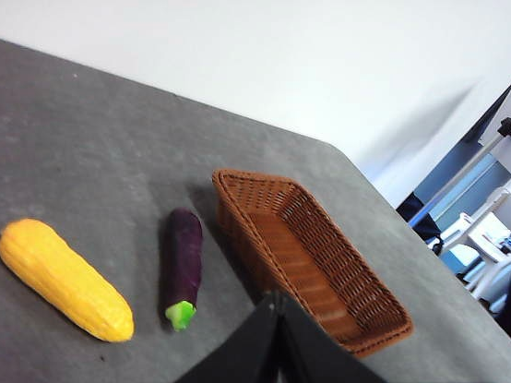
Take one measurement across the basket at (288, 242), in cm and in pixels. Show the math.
Physical span ≈ 29.4 cm
Edge pixels: (226, 169), (374, 350)
Span in the image = √((374 - 226)² + (350 - 169)²) = 234 px
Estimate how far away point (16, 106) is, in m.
0.500
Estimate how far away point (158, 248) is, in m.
0.465
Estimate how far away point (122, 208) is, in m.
0.479
